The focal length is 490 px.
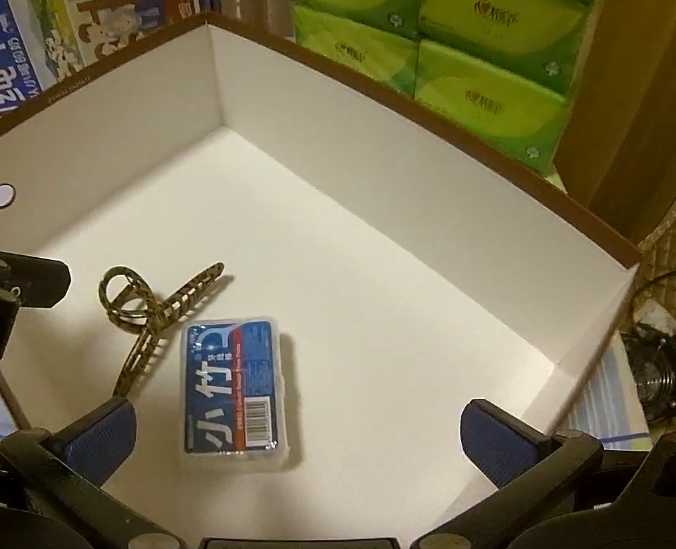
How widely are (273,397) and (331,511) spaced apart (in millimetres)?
71

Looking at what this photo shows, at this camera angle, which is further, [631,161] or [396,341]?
[631,161]

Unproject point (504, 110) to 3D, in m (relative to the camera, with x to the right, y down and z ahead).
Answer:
(0.137, -0.133, 0.376)

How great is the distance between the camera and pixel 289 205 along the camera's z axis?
373 mm

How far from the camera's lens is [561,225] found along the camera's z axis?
9.25 inches

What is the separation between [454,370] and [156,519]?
196 mm

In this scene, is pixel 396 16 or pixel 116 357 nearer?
pixel 116 357

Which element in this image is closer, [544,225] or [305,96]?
[544,225]

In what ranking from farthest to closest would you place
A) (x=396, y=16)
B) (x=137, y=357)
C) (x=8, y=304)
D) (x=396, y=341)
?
(x=396, y=16), (x=396, y=341), (x=137, y=357), (x=8, y=304)

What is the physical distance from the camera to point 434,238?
320mm

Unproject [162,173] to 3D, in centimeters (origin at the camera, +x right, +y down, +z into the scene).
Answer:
(-14.5, -8.5, 39.1)

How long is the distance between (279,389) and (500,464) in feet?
0.540

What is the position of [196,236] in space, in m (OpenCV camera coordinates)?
(-0.103, -0.028, 0.353)

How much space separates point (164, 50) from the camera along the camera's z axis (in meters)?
0.328

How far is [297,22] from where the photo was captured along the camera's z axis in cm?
43.1

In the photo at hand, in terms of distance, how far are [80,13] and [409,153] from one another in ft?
1.094

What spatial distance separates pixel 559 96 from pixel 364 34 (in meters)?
0.174

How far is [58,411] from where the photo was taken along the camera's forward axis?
26.6 centimetres

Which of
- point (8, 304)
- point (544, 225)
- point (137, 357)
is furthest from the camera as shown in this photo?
point (137, 357)

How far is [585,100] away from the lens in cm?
62.0

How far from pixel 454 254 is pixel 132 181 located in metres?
0.260

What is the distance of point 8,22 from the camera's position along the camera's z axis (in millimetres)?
355

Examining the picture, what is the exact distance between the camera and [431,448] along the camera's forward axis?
0.269 m
